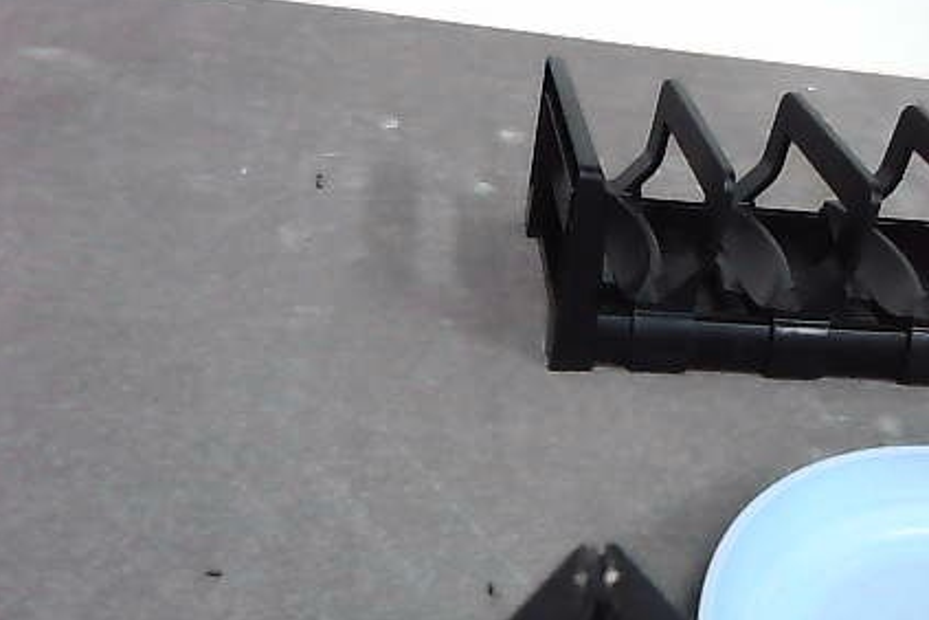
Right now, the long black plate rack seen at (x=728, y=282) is 27 centimetres from the gripper tips.
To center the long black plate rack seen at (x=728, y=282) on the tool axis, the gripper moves 5 centimetres right and 3 centimetres down.
